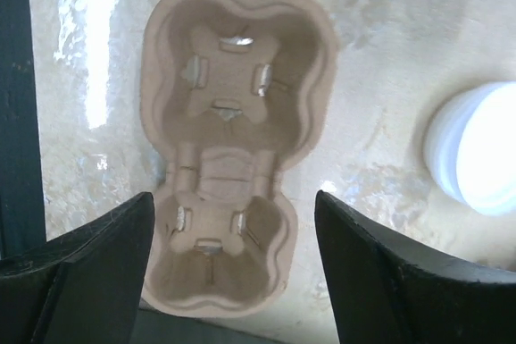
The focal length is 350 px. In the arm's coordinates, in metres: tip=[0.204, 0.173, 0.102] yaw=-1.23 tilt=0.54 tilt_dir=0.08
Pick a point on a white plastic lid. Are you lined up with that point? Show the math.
White plastic lid: pixel (486, 147)
Going straight down, the gripper lands at: (220, 153)
Error right in the picture ≈ 0.196 m
Error up in the picture ≈ -0.013 m
Picture right, in the arm's axes = (cos(yaw), sin(yaw)) = (cos(-1.23), sin(-1.23)) = (0.334, -0.942)
Picture up, in the arm's axes = (-sin(yaw), cos(yaw)) = (0.942, 0.334)
Move = error right · picture right + error up · picture up = 0.196 · (0.334, -0.942) + (-0.013) · (0.942, 0.334) = (0.053, -0.189) m
New position = tip + move = (0.204, 0.173) + (0.053, -0.189) = (0.257, -0.016) m
Length of the move = √(0.053² + (-0.189)²) = 0.196 m
Lined up (within 0.02 m)? 0.196 ≥ 0.02, so no
